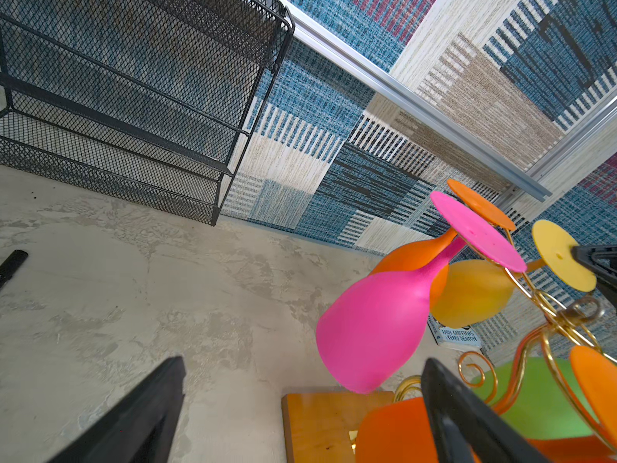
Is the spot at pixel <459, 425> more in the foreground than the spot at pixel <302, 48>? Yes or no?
yes
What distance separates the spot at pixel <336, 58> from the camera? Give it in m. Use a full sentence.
The distance between the lens and the spot at pixel <336, 58> is 0.40 meters.
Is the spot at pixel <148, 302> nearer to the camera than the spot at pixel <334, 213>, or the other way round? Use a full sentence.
Of the spot at pixel <334, 213> and the spot at pixel <148, 302>, the shallower in depth is the spot at pixel <148, 302>.
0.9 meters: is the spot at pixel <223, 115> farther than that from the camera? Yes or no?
no
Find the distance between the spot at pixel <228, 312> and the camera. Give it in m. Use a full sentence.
The estimated depth of the spot at pixel <228, 312> from the camera is 0.43 meters.
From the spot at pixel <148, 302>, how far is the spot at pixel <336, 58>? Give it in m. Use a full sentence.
The estimated distance from the spot at pixel <336, 58> to the spot at pixel <148, 302> is 0.45 meters.
